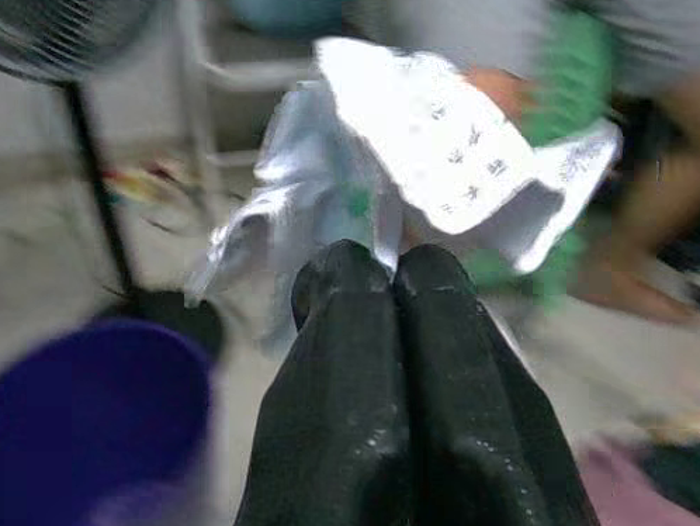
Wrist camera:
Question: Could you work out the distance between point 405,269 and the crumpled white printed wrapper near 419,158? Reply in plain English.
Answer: The distance is about 2.4 cm.

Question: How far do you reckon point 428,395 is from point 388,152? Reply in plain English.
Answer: I get 5.9 cm.

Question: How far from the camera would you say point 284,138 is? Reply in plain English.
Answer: Depth: 12.7 cm.

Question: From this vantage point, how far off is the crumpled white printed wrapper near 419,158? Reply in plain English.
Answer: The depth is 11.1 cm.

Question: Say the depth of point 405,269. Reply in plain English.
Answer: Point 405,269 sits about 10.1 cm away.

